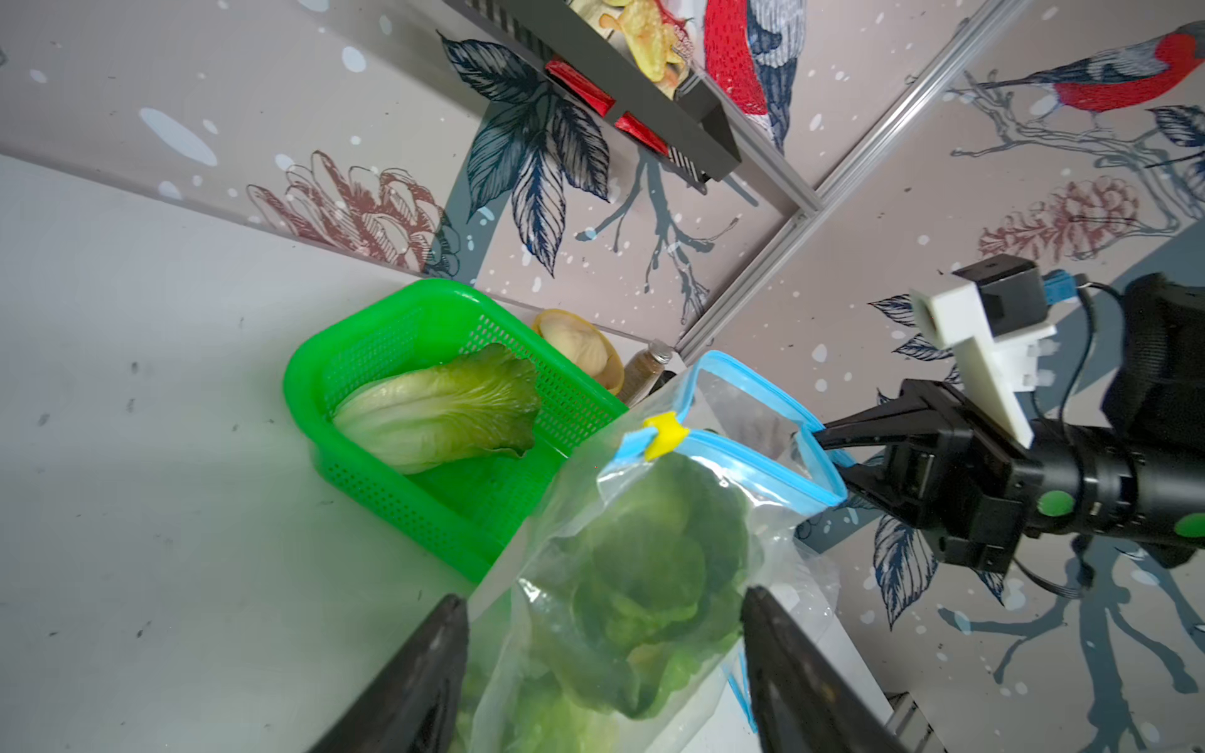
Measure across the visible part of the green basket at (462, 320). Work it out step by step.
Real size ≈ 24.9 cm
Edge pixels: (361, 503), (513, 316)
Apparent size = √((513 − 361)² + (503 − 316)²) = 241 px
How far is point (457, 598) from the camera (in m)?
0.091
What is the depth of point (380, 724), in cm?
6.2
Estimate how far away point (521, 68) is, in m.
0.545
